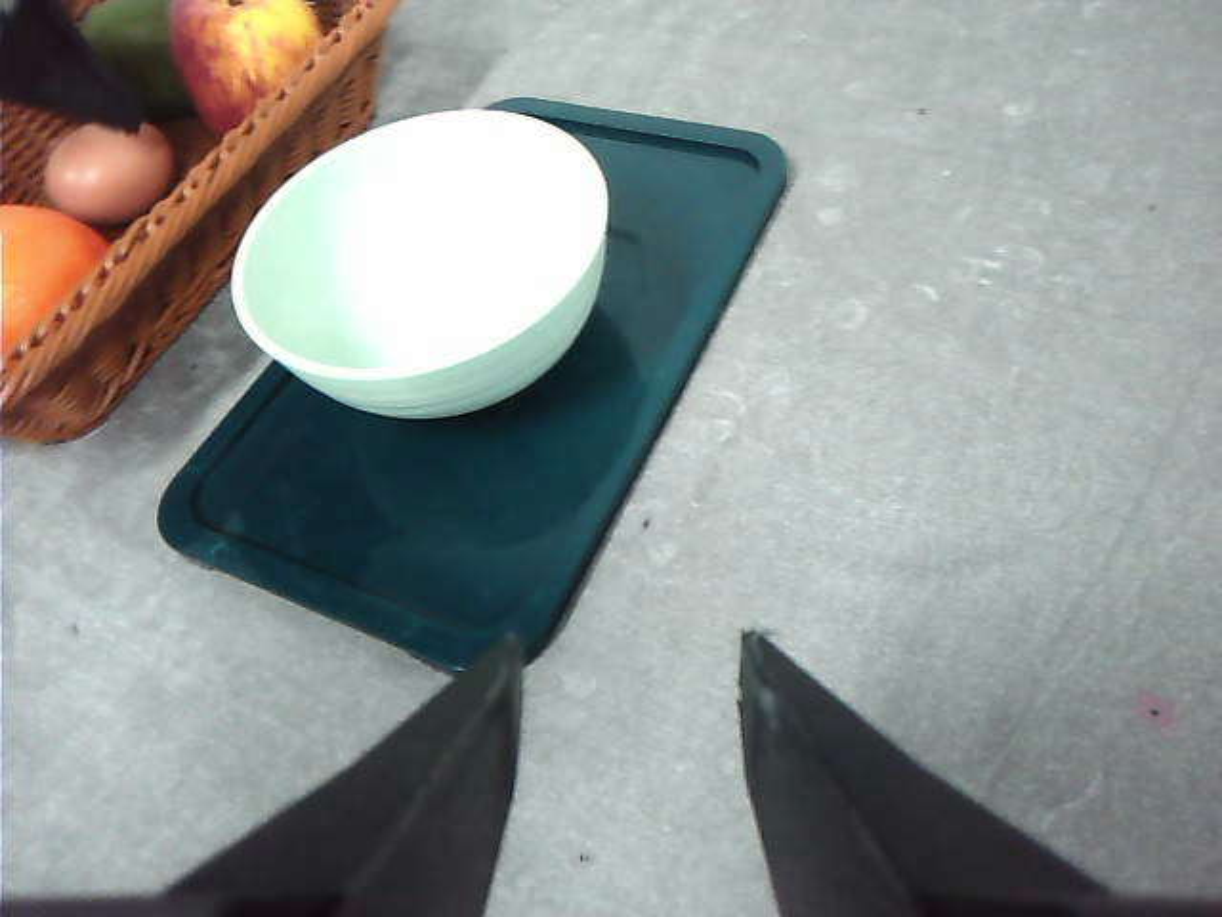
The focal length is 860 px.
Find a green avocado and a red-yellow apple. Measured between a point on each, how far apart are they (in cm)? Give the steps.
Green avocado: at (138, 58), depth ~ 41.6 cm
Red-yellow apple: at (239, 48), depth ~ 37.0 cm
Gap in the image plane ~ 7.2 cm
Depth gap = 41.6 - 37.0 = 4.6 cm
Straight-line distance = sqrt(gap in the image plane**2 + depth gap**2) = sqrt(7.2**2 + 4.6**2) = 8.5 cm
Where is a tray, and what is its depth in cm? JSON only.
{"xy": [443, 535], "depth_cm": 29.9}
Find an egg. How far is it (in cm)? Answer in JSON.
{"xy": [104, 176], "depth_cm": 39.0}
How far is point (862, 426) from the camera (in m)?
0.304
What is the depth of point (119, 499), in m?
0.332
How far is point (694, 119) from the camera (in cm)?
41.2
